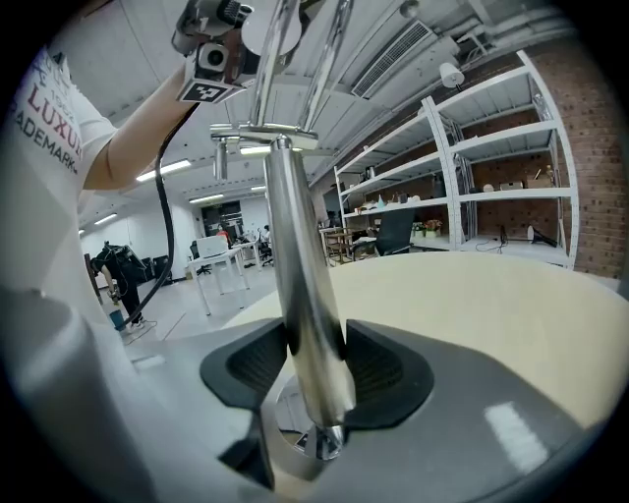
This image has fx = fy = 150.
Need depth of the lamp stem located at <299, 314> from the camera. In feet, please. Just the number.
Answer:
0.3
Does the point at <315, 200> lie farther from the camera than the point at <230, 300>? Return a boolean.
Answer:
True
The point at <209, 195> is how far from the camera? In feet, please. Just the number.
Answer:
13.2
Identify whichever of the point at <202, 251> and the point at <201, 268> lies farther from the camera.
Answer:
point at <201, 268>
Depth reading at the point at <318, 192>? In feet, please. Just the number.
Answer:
15.7
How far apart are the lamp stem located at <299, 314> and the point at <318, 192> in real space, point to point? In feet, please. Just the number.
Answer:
16.7
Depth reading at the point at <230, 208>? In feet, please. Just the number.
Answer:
14.7
